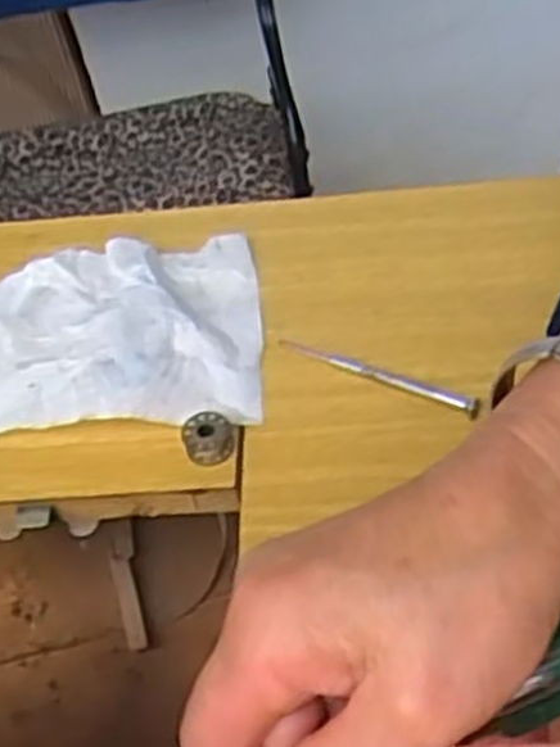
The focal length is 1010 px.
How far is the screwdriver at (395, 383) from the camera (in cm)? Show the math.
Edge pixels: (282, 340), (479, 414)
Physical size parallel to the image plane ≈ 9.3 cm
Size in pixels = √((479 - 282)² + (414 - 340)²) = 210 px
Depth = focal length × physical size / size in pixels = 1010 × 9.3 / 210 = 44.7 cm
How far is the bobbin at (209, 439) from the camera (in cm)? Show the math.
Edge pixels: (181, 438), (238, 438)
Physical size parallel to the image plane ≈ 2.5 cm
Size in pixels = 238 - 181 = 57 px
Depth = focal length × physical size / size in pixels = 1010 × 2.5 / 57 = 44.3 cm
